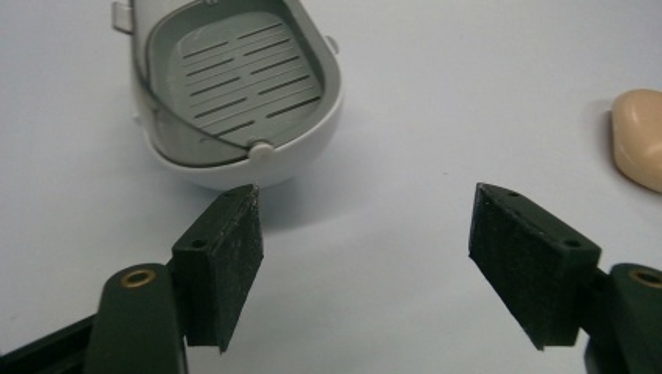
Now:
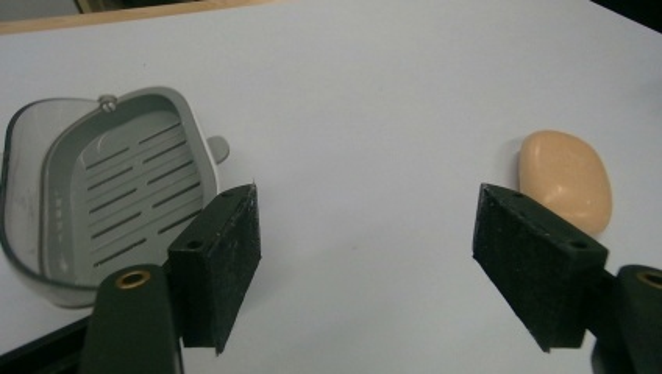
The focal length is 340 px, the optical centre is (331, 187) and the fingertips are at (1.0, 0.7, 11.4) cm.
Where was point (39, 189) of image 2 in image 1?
[145, 65]
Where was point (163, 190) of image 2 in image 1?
[268, 80]
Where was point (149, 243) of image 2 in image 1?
[256, 126]
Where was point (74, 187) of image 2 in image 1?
[172, 72]
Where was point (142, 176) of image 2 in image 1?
[244, 67]
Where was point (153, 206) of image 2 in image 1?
[259, 93]
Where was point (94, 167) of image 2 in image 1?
[191, 57]
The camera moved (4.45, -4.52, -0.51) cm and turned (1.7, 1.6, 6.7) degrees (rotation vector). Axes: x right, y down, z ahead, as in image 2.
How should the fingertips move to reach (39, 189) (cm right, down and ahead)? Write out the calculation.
In image 1: (145, 65)
Lens distortion: small
Without the rotation = (145, 65) rotated by (-1.7, -1.6, -6.7) degrees = (122, 97)
Disparity in y = 97 − 189 = -92 px
Pixels from centre = 97 − 187 = -90 px
Depth = (focal length × move down − pixels from centre × move ahead) ÷ disparity = (340 × (-4.52) − (-90) × (-0.51)) ÷ (-92) = (-1536.8 − 45.9) ÷ (-92) = -1582.7 ÷ (-92) = 17.2 cm
Right of the camera = (x − centre x) × depth ÷ focal length = (39 − 331) × 17.2 ÷ 340 = -14.8 cm
Down from the camera = (y − centre y) × depth ÷ focal length = (189 − 187) × 17.2 ÷ 340 = 0.1 cm
From the fingertips = (right, down, depth) − fingertips = (-14.8, 0.1, 17.2) − (1.0, 0.7, 11.4) = (-15.8, -0.6, 5.8) cm
Between the fingers? no
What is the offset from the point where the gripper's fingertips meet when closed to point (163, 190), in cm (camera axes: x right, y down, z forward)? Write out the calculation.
In image 1: (268, 80)
Lens distortion: small
Without the rotation = (268, 80) rotated by (-1.7, -1.6, -6.7) degrees = (247, 99)
Disparity in y = 99 − 190 = -91 px
Pixels from centre = 99 − 187 = -88 px
Depth = (focal length × move down − pixels from centre × move ahead) ÷ disparity = (340 × (-4.52) − (-88) × (-0.51)) ÷ (-91) = (-1536.8 − 44.88) ÷ (-91) = -1581.68 ÷ (-91) = 17.4 cm
Right of the camera = (x − centre x) × depth ÷ focal length = (163 − 331) × 17.4 ÷ 340 = -8.6 cm
Down from the camera = (y − centre y) × depth ÷ focal length = (190 − 187) × 17.4 ÷ 340 = 0.2 cm
From the fingertips = (right, down, depth) − fingertips = (-8.6, 0.2, 17.4) − (1.0, 0.7, 11.4) = (-9.6, -0.5, 6.0) cm
Between the fingers? no
